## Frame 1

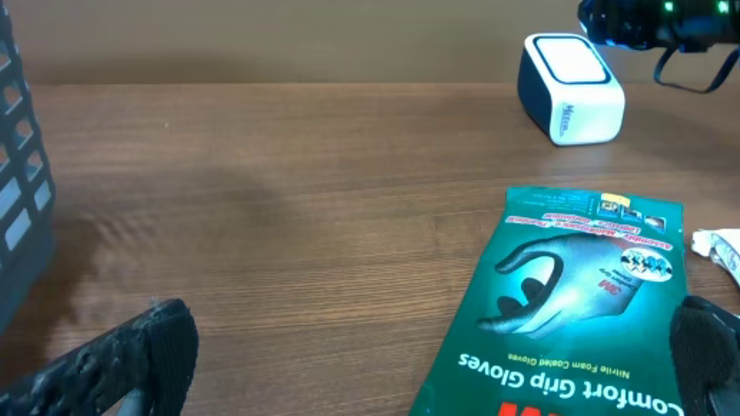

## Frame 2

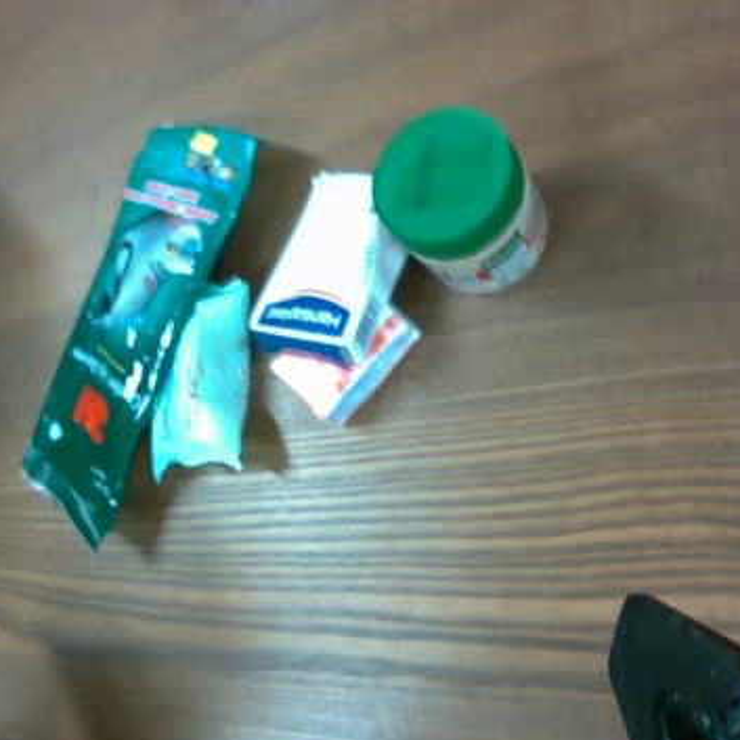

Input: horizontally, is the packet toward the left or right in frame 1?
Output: right
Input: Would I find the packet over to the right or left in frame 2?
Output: left
